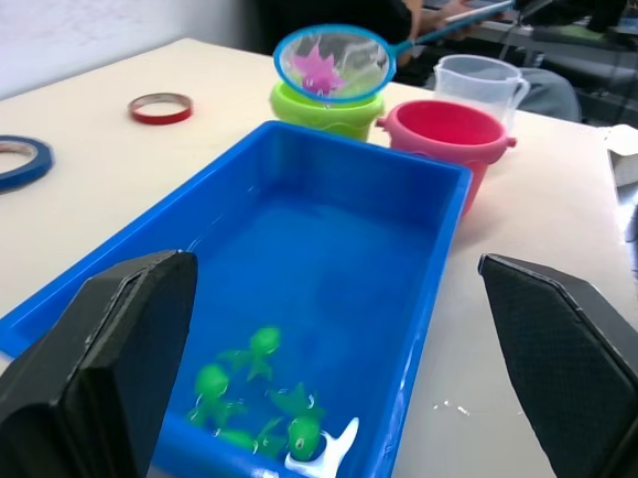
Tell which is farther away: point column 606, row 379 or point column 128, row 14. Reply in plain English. Point column 128, row 14, it's more distant.
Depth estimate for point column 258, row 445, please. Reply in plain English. 222 millimeters from the camera.
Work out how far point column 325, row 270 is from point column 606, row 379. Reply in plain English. 288 millimeters or so.
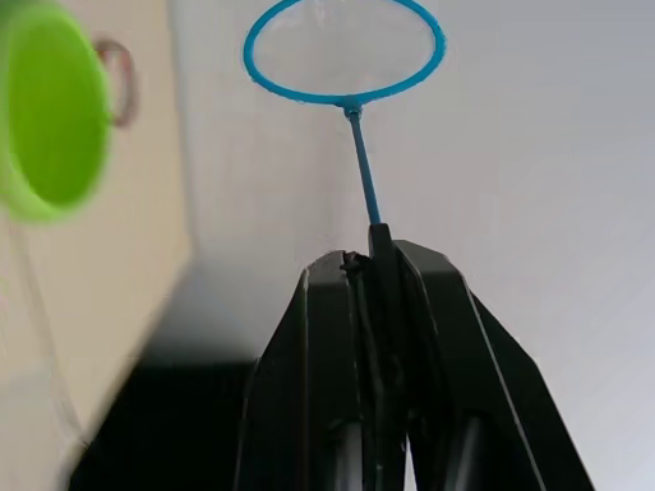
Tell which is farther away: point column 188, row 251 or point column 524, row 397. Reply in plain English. Point column 188, row 251, it's more distant.
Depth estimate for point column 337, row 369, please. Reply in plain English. 62 millimeters from the camera.
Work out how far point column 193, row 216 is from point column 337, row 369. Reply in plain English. 820 millimeters or so.
